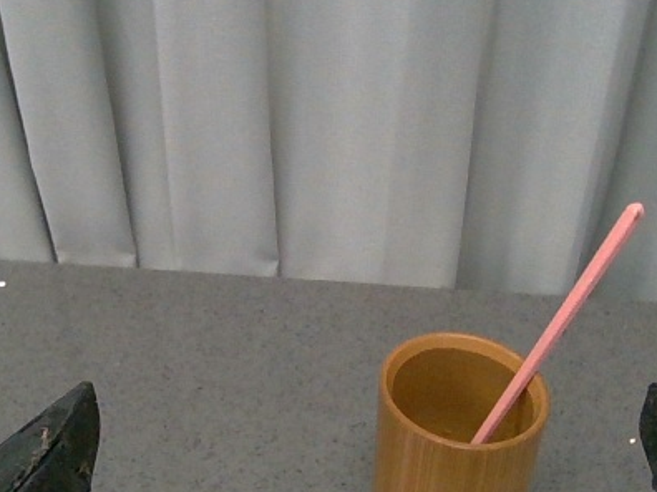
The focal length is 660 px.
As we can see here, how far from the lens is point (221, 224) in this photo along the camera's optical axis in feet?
1.995

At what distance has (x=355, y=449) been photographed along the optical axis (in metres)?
0.456

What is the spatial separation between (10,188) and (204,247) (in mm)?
190

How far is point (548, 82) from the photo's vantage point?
55.2 centimetres

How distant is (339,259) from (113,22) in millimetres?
291

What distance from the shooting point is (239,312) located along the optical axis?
1.922ft

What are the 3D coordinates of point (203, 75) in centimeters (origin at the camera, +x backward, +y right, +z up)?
(-52.8, -10.1, 13.7)

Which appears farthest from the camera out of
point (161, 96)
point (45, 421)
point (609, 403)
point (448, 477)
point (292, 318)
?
point (292, 318)

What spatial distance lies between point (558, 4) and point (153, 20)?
0.319 m

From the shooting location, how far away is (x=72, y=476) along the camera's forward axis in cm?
8.7

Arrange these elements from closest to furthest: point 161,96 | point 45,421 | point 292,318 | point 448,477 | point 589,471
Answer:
point 45,421
point 448,477
point 589,471
point 161,96
point 292,318

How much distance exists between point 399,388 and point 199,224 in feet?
1.038

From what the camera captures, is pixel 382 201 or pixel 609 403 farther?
pixel 382 201

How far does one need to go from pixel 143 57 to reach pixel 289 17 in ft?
0.424

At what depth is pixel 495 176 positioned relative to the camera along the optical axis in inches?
24.30

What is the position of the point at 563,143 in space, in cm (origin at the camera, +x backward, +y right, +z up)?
(-56.5, 19.8, 8.7)

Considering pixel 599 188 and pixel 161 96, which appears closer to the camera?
pixel 161 96

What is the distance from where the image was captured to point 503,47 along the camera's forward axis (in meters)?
0.564

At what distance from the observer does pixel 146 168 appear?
60.8 centimetres

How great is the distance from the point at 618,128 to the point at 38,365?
0.518 metres

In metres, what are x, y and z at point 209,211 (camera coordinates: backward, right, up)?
(-0.600, -0.109, 0.032)

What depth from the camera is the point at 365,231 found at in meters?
0.609

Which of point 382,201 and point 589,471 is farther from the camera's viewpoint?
point 382,201
